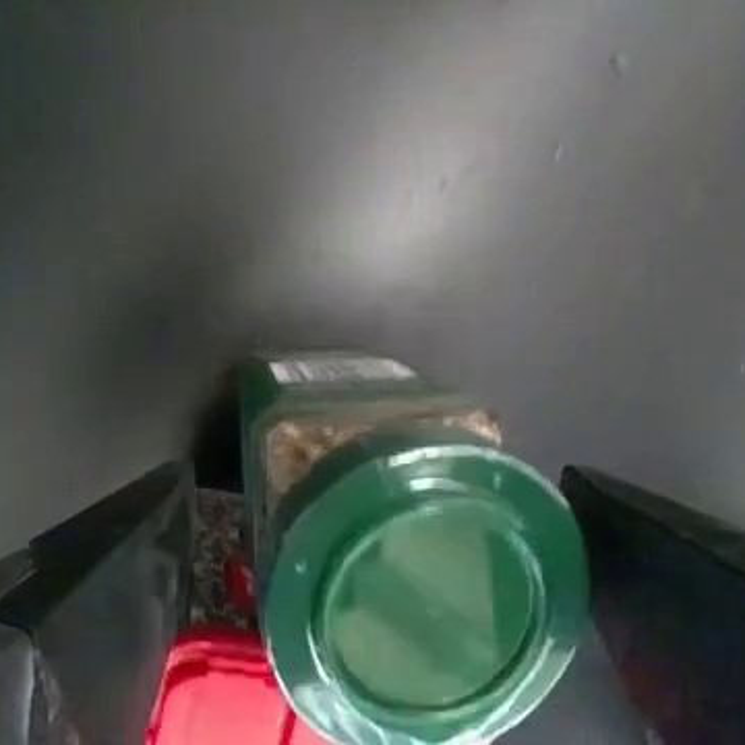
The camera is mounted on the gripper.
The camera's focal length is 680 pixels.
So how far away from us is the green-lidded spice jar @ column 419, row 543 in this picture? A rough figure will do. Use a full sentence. The depth of the green-lidded spice jar @ column 419, row 543 is 85 millimeters.
